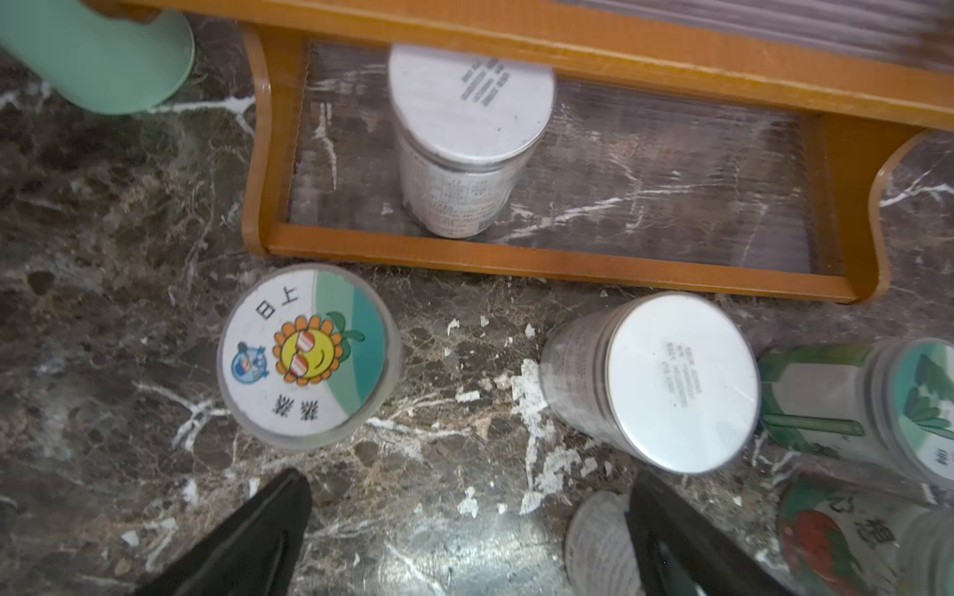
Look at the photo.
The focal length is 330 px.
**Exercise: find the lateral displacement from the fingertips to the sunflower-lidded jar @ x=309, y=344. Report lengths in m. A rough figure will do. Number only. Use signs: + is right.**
-0.08

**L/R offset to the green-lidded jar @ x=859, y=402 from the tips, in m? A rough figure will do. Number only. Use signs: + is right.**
+0.25

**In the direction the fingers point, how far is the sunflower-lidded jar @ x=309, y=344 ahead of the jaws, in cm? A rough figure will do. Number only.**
7

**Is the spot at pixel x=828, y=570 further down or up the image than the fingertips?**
down

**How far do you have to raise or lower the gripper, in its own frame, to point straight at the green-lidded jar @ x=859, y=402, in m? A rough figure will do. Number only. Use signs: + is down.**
+0.06

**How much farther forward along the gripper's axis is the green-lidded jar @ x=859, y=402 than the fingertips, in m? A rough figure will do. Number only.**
0.10

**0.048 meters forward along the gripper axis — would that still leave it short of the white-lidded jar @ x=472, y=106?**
yes

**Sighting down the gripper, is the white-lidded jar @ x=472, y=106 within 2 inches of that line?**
no

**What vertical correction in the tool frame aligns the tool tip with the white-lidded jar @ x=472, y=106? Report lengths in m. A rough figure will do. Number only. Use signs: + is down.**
-0.09

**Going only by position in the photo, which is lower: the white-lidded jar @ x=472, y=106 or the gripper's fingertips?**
the gripper's fingertips

